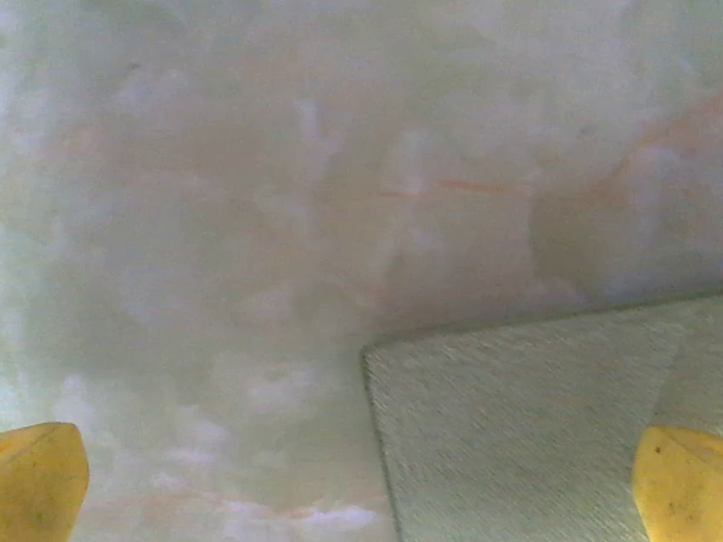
**Question:** In this picture, how far from the camera is pixel 617,32?
**Answer:** 3.4 inches

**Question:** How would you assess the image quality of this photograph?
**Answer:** The image is somewhat soft and grainy, with muted colours.

**Question:** How far is pixel 643,187 from where the picture was taken?
**Answer:** 3.6 inches

**Question:** Range to pixel 396,212?
**Answer:** 4.0 inches

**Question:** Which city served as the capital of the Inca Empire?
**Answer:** Cusco

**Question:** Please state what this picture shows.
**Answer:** The picture shows a flat, greenish-grey textured item with a visible corner lying on a pale marbled surface, with two yellow gripper tips at the lower edges.

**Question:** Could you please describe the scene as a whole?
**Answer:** A pale surface with a marbled pattern of green, white and pinkish tones and orange veins fills most of the view. A flat, greenish-grey item with a textured surface extends out of the frame at the lower right. Yellow gripper tips are visible in the lower left and lower right corners.

**Question:** Tell me how far into the scene the point near 562,444 sits, measured from the camera.
**Answer:** 4.2 inches

